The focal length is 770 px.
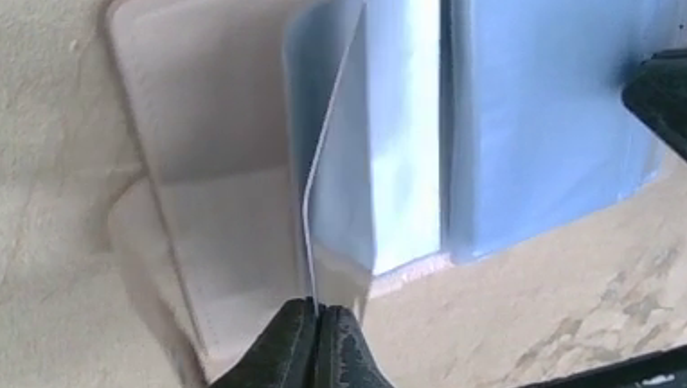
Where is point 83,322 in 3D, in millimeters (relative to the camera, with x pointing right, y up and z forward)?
(-62, -31, 187)

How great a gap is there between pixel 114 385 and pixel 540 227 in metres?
0.130

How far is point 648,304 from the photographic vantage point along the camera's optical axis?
0.297m

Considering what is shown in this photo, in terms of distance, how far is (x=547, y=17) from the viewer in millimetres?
192

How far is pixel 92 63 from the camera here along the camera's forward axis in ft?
0.504

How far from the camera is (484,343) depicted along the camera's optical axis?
0.264 metres

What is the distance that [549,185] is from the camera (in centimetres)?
22.6

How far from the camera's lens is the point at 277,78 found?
0.566 ft

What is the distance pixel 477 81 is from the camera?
0.192m

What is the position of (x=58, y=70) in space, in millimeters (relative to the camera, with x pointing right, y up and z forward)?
(-56, 24, 152)

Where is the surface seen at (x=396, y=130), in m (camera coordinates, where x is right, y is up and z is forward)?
(0.013, 0.016, 0.192)

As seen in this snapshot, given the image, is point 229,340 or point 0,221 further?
point 229,340

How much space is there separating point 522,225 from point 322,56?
9.0 cm

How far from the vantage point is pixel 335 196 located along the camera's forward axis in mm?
196

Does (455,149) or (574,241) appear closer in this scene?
(455,149)

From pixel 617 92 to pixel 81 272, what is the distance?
15.1 centimetres

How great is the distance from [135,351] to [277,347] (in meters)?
0.096

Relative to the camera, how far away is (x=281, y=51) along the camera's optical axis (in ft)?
0.556

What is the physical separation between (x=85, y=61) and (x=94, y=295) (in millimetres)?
59

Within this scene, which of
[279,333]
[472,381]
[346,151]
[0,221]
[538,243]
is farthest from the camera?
[472,381]

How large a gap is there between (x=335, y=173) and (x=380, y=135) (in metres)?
0.015

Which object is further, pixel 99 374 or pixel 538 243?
pixel 538 243

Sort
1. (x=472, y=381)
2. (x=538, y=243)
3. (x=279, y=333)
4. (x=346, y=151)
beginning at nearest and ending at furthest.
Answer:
(x=279, y=333) < (x=346, y=151) < (x=538, y=243) < (x=472, y=381)
